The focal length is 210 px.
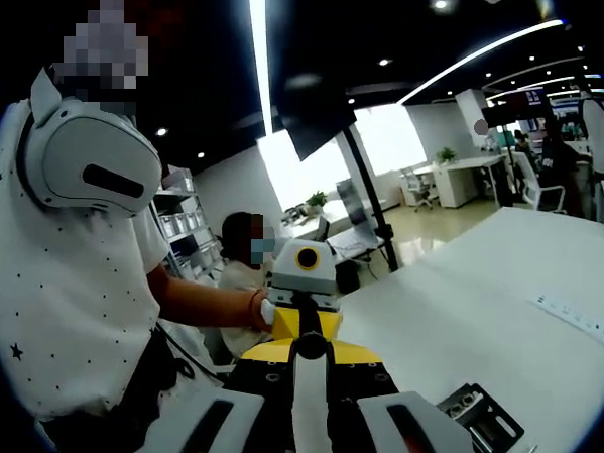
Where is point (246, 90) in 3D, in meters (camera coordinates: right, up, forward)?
(-0.769, 1.895, 2.456)

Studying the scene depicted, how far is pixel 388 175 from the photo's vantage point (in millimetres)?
4389

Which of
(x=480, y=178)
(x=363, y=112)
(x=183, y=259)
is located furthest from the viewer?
(x=363, y=112)

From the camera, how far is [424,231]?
2.73 metres

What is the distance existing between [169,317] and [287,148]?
4.12 m

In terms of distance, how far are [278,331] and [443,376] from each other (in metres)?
0.32

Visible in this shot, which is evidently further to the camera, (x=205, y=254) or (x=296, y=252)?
(x=205, y=254)

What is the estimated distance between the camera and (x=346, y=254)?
73.6 centimetres

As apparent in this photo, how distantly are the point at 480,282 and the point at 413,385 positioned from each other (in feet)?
1.14

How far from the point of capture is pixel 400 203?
4.46 metres

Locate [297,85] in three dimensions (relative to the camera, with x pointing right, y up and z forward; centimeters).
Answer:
(-2.1, 62.5, 79.5)

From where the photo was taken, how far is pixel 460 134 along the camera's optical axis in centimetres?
428.3

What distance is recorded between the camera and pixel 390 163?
436.5cm

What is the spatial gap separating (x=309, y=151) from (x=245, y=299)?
76.8 centimetres

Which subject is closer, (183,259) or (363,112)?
(183,259)

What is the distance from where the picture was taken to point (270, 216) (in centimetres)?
414.6

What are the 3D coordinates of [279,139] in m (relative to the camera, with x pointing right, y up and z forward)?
(-0.448, 1.749, 4.042)

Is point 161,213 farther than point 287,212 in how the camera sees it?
No

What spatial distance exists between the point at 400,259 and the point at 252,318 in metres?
2.29

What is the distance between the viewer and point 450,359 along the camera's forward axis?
27.0 cm

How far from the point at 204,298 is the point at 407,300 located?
1.650 feet

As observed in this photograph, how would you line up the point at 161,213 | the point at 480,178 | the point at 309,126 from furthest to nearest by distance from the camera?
the point at 480,178, the point at 161,213, the point at 309,126

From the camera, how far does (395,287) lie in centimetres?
59.6
